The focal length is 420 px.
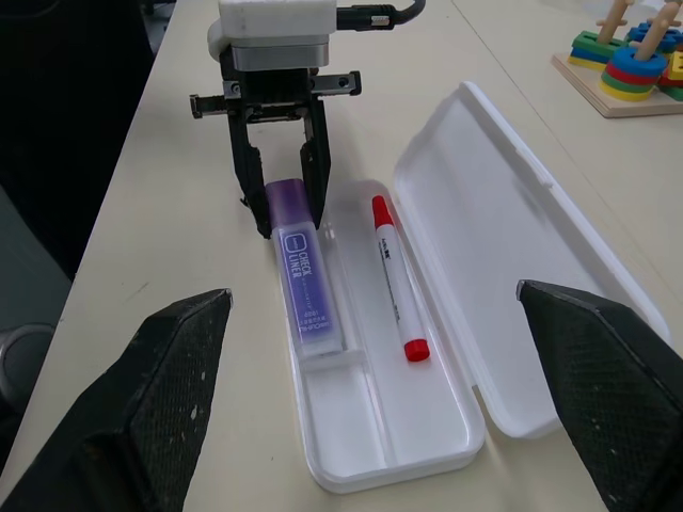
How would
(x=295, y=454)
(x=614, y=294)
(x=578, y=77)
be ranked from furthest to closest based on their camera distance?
(x=578, y=77), (x=295, y=454), (x=614, y=294)

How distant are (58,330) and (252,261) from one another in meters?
0.12

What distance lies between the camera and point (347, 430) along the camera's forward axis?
211 mm

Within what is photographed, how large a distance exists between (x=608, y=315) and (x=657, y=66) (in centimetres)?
46.0

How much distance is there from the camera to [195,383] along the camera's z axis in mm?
78

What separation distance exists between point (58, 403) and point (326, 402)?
0.14 m

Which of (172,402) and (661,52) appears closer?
(172,402)

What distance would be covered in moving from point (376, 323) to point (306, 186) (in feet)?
0.31

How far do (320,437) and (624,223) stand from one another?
0.921ft

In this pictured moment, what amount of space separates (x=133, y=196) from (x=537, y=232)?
0.917 feet

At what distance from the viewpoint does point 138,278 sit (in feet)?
0.89

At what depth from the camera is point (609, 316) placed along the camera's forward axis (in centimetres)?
7.2

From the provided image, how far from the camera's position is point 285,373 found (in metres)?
0.23

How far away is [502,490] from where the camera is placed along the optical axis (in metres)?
0.20

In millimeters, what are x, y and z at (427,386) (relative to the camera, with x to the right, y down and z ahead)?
(49, 71, 227)

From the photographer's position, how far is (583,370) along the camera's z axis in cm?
7.6

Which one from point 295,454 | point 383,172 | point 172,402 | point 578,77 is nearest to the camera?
point 172,402

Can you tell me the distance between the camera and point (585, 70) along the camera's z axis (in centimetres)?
46.0

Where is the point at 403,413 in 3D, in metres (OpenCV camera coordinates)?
(0.035, 0.082, 0.217)

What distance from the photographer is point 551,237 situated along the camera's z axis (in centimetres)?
18.6

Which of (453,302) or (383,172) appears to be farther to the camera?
(383,172)

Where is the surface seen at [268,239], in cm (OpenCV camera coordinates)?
(-4.6, -1.1, 29.0)
